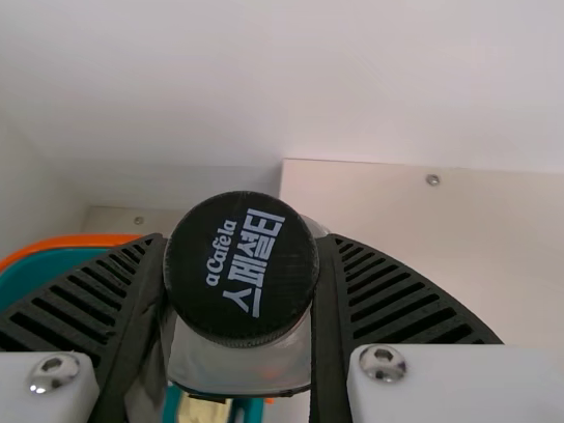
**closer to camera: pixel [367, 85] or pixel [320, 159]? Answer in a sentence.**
Between pixel [367, 85] and pixel [320, 159], the one more in the foreground is pixel [367, 85].

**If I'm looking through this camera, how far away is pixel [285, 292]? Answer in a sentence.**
In this image, the depth of pixel [285, 292] is roughly 9.7 cm.

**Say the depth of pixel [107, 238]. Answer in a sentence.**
Relative to the camera, pixel [107, 238] sits at a depth of 38.5 cm.

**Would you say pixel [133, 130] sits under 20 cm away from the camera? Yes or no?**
no

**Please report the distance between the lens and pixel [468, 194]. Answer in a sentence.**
Pixel [468, 194] is at a depth of 44.9 cm.

